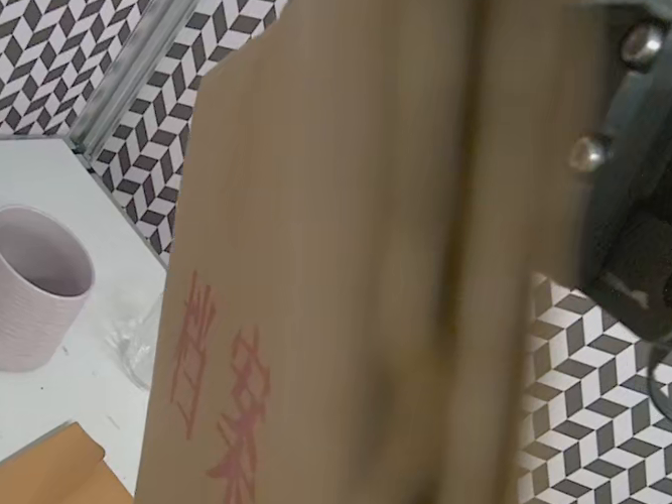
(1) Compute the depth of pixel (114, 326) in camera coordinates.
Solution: 64.2 centimetres
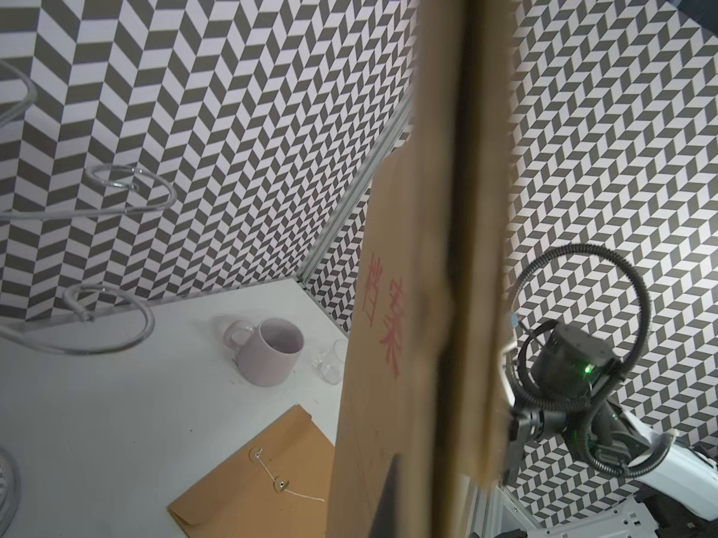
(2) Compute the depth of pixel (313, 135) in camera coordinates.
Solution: 62.2 centimetres
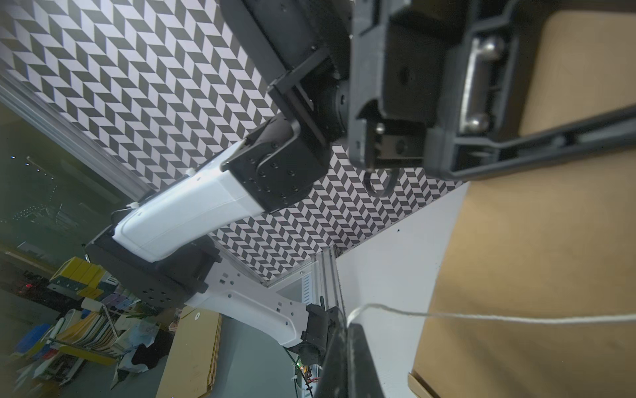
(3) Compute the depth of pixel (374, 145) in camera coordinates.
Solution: 9.1 centimetres
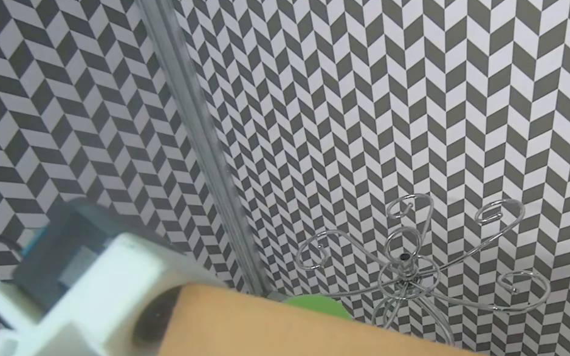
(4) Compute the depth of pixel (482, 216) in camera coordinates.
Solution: 48.2 centimetres
